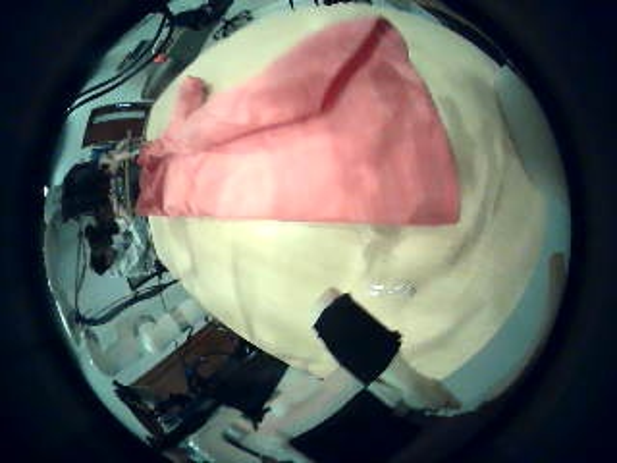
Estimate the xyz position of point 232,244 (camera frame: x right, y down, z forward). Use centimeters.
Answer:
(-12.1, 2.7, 22.7)

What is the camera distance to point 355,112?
0.099 m

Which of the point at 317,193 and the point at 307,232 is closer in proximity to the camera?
the point at 317,193

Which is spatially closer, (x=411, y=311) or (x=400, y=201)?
(x=400, y=201)

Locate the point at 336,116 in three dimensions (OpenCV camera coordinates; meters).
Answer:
(0.028, -0.098, 0.107)

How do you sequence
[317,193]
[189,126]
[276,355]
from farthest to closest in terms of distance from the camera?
[276,355]
[189,126]
[317,193]

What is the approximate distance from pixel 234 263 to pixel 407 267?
10.27 inches

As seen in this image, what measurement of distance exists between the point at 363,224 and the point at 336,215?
3.0cm

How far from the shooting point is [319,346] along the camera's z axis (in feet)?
0.724

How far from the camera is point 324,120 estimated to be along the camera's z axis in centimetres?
11.2

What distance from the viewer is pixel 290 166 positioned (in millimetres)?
139

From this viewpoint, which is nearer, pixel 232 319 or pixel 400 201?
pixel 400 201

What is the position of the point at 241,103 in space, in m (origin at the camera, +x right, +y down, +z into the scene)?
(-0.063, -0.127, 0.111)

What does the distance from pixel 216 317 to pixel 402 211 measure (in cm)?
55.6

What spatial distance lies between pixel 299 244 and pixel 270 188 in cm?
7.3

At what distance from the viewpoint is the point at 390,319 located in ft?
0.499

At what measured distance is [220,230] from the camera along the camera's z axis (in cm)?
23.1

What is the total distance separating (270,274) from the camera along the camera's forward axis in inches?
8.26

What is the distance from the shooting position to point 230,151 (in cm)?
16.2

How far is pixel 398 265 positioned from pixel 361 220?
66 millimetres

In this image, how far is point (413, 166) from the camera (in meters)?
0.095

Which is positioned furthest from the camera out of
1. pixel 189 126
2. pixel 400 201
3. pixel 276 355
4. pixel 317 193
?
pixel 276 355

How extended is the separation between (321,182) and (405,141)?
83mm
